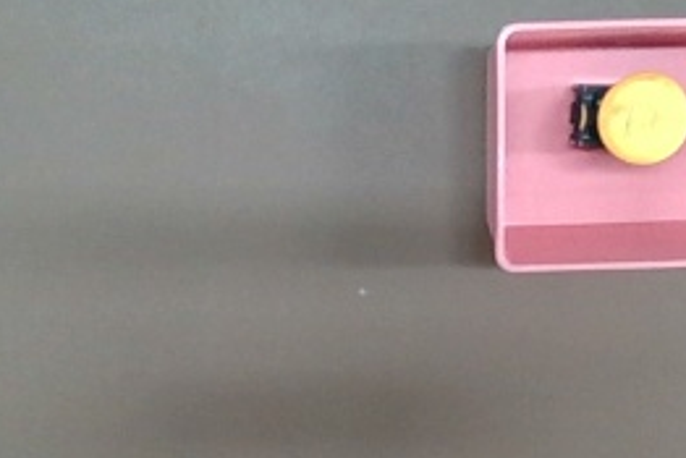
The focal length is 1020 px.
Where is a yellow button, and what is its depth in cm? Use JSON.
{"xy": [645, 121], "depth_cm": 43.5}
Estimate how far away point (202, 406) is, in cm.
54.6
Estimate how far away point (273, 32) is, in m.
0.499
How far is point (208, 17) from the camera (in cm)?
49.6
